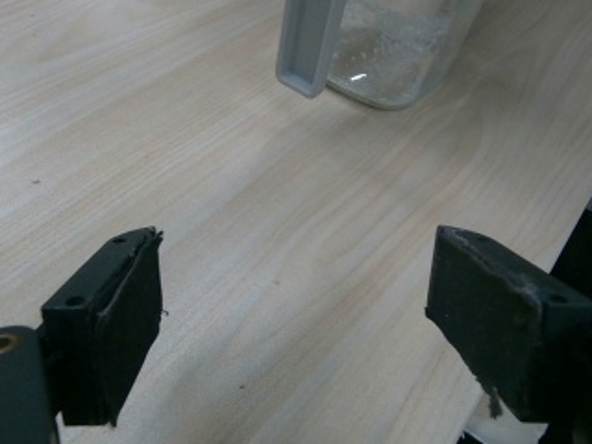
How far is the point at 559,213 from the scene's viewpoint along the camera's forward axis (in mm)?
181

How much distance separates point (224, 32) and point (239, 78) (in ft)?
0.143

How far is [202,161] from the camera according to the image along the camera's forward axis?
0.171 m

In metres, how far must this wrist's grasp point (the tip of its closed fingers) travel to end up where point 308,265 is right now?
0.036

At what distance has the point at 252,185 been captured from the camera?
167mm

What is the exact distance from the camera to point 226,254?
5.78 inches

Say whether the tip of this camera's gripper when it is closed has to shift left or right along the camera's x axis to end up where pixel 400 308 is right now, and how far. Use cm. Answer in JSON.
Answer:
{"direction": "right", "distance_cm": 3.6}

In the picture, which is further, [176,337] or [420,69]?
[420,69]

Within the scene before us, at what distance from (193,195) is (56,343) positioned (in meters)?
0.104

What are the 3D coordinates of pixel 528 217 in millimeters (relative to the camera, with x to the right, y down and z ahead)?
(98, -2, 177)

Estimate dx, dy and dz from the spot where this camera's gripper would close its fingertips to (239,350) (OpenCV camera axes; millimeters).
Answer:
(-19, 34, 14)

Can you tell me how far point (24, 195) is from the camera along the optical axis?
0.149 m

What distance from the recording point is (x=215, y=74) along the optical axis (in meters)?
0.206

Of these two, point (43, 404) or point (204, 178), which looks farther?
point (204, 178)

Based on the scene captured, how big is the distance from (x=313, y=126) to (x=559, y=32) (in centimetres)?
20.0

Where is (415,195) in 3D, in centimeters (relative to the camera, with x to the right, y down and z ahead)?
(5.0, -1.1, 17.6)

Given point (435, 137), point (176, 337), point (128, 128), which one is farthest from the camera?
point (435, 137)

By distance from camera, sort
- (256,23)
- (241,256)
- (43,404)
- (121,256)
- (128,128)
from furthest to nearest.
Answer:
(256,23) > (128,128) > (241,256) > (121,256) > (43,404)

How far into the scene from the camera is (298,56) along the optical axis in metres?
0.158

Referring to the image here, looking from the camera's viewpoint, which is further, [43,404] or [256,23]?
[256,23]

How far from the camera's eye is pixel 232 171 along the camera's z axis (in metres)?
0.170

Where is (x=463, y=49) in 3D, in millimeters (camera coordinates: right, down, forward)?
(100, -104, 249)

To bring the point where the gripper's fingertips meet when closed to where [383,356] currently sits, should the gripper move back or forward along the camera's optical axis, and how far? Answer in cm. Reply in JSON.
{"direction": "forward", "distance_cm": 1.9}

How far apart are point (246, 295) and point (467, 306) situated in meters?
0.075

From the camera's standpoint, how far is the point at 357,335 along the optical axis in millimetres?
136
